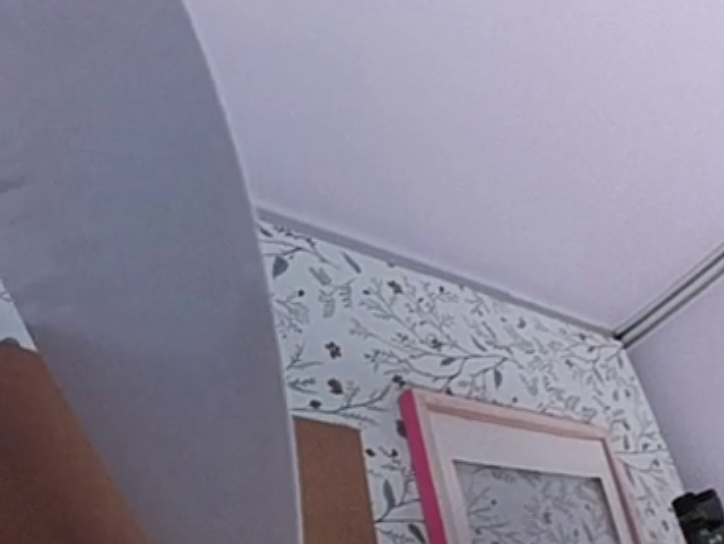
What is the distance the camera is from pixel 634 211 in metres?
0.821

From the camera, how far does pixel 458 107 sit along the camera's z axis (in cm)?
62.9

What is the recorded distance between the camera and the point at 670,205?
830 mm

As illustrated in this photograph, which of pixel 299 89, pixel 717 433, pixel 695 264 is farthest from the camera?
pixel 695 264

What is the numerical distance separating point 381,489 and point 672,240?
0.607m

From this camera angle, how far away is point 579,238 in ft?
2.746

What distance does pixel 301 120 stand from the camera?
0.601m

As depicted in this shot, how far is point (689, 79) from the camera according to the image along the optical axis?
26.19 inches

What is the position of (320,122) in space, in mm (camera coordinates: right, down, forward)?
(-37, -138, 607)

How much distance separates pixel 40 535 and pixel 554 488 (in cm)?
52.2

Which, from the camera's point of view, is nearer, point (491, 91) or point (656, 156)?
point (491, 91)

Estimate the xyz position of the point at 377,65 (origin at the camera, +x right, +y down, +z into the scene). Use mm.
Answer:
(16, -182, 573)

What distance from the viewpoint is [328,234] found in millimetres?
701

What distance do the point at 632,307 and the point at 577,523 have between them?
1.498ft

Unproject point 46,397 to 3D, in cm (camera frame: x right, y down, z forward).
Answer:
(-20.3, 8.1, 39.4)

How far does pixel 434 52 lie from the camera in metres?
0.575

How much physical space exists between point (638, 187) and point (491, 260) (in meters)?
0.210

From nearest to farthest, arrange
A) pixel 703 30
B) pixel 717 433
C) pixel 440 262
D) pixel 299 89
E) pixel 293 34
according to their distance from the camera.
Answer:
pixel 293 34, pixel 299 89, pixel 703 30, pixel 440 262, pixel 717 433

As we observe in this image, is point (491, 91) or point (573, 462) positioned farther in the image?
point (573, 462)

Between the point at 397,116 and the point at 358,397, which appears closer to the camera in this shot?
the point at 358,397

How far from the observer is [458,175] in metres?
0.701

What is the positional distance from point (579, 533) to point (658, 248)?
0.440 m

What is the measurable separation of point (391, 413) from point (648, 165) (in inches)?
17.46
